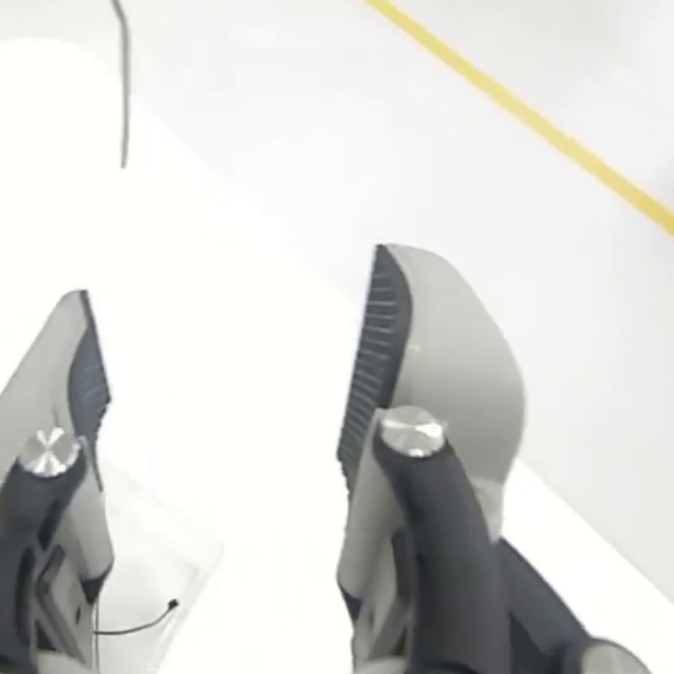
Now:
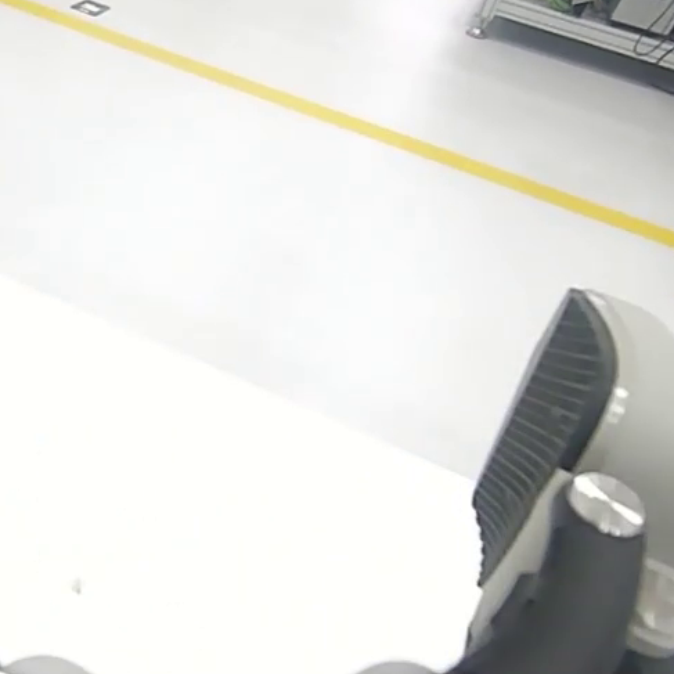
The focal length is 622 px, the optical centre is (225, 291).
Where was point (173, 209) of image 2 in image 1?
[385, 202]
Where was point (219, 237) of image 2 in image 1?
[423, 247]
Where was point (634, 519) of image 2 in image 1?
moved
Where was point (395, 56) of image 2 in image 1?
[672, 110]
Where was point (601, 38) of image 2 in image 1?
out of view
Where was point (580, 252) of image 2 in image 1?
out of view
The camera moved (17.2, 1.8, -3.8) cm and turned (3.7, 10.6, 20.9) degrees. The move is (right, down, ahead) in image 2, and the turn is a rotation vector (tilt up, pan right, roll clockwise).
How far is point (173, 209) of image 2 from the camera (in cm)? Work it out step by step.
Match in image 1: (385, 202)
Lens distortion: small
Without the rotation = (385, 202) rotated by (-3.7, -10.6, -20.9) degrees = (235, 215)
Disparity in x = 235 - 173 = 62 px
Pixels from centre = 235 - 225 = 10 px
Depth = (focal length · move right - pixels from centre · move ahead) / disparity = (622 · 17.2 - 10 · (-3.8)) / 62 = (10698.4 - (-38)) / 62 = 10736.4 / 62 = 173.2 cm
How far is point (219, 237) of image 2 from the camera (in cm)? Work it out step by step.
Match in image 1: (423, 247)
Lens distortion: small
Without the rotation = (423, 247) rotated by (-3.7, -10.6, -20.9) degrees = (284, 243)
Disparity in x = 284 - 219 = 65 px
Pixels from centre = 284 - 225 = 59 px
Depth = (focal length · move right - pixels from centre · move ahead) / disparity = (622 · 17.2 - 59 · (-3.8)) / 65 = (10698.4 - (-224.2)) / 65 = 10922.6 / 65 = 168.0 cm
